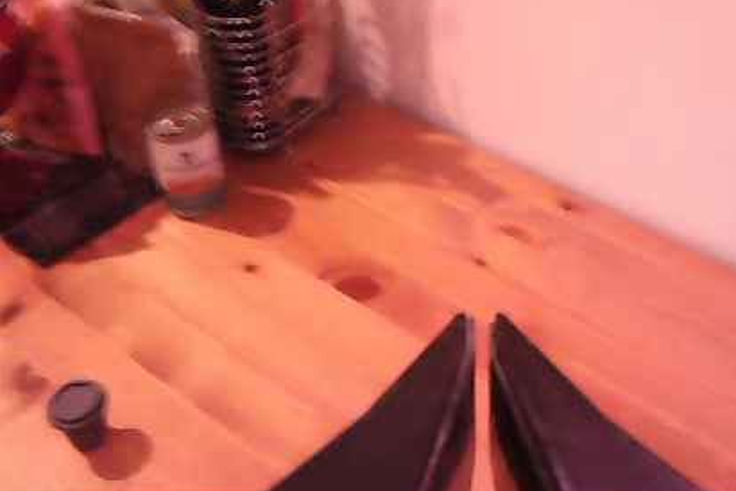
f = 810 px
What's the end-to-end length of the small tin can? It measures roughly 0.091 m.
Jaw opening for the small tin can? Around 0.057 m, I'd say.
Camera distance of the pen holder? Somewhere near 0.723 m.
